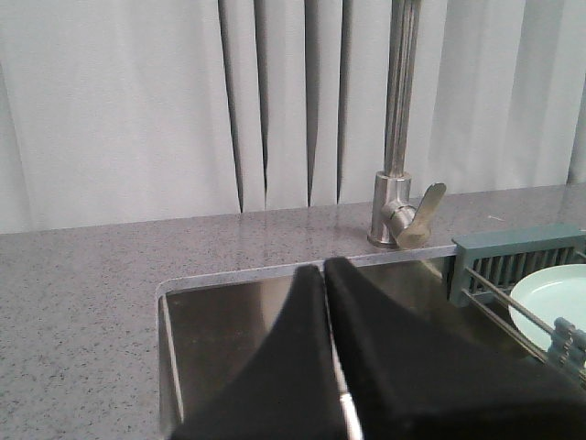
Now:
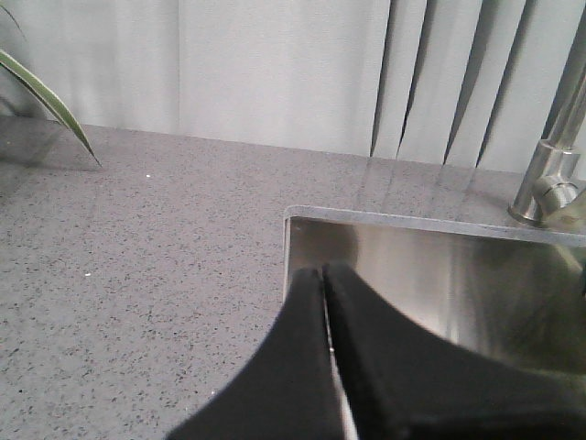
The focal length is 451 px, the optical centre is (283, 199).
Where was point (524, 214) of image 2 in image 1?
[380, 240]
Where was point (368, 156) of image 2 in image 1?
[239, 212]
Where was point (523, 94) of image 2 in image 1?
[359, 133]
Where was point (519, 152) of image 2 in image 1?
[370, 183]
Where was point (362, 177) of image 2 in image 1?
[233, 235]
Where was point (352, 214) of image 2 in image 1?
[227, 275]
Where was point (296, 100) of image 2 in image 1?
[154, 173]
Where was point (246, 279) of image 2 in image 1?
[116, 376]
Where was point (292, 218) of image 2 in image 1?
[167, 294]
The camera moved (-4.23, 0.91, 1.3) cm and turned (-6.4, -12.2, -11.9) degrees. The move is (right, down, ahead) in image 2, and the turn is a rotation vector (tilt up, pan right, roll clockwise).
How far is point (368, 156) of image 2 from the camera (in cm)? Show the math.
Same point in image 1: (239, 212)
Lens distortion: small
Corrected for the turn = (239, 212) rotated by (6.4, 12.2, 11.9) degrees = (338, 162)
Disparity in x = 338 − 368 = -30 px
Pixels from centre = 338 − 283 = 55 px
Depth = (focal length × move right − pixels from centre × move ahead) ÷ disparity = (451 × (-4.23) − 55 × 1.3) ÷ (-30) = (-1907.73 − 71.5) ÷ (-30) = -1979.23 ÷ (-30) = 66.0 cm
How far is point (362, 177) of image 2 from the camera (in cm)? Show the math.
Same point in image 1: (233, 235)
Lens distortion: small
Corrected for the turn = (233, 235) rotated by (6.4, 12.2, 11.9) degrees = (328, 184)
Disparity in x = 328 − 362 = -34 px
Pixels from centre = 328 − 283 = 45 px
Depth = (focal length × move right − pixels from centre × move ahead) ÷ disparity = (451 × (-4.23) − 45 × 1.3) ÷ (-34) = (-1907.73 − 58.5) ÷ (-34) = -1966.23 ÷ (-34) = 57.8 cm
